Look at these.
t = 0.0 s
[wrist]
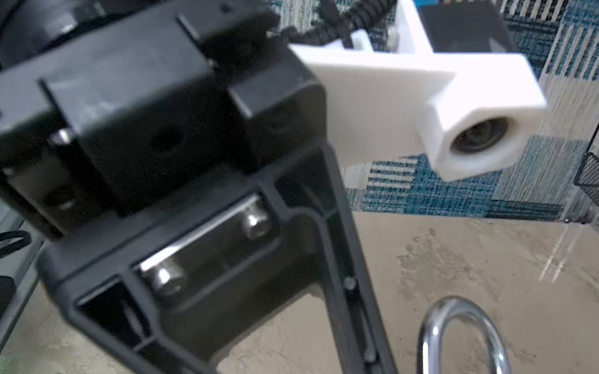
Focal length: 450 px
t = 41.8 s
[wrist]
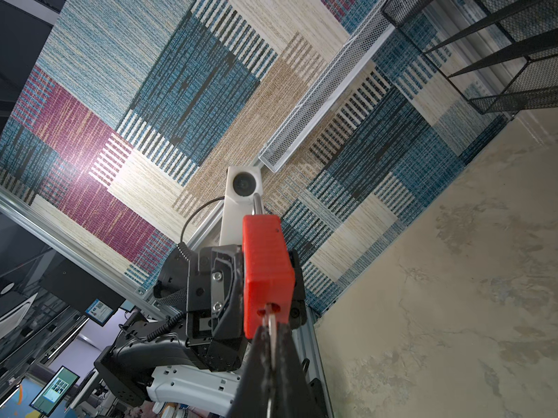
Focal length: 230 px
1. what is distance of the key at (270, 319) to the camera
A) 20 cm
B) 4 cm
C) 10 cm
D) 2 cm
C)
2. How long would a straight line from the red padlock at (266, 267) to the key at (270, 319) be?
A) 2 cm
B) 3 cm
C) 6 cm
A)
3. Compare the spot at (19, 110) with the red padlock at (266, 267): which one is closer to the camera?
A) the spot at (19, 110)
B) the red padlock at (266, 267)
B)
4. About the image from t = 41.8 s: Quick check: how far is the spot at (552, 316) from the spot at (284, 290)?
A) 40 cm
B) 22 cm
A)
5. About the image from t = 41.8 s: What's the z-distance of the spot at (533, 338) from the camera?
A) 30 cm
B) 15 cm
A)
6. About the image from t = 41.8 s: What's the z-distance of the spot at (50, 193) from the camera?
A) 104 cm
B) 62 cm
B)
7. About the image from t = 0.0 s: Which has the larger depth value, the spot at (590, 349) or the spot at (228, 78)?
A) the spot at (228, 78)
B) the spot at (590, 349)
B)
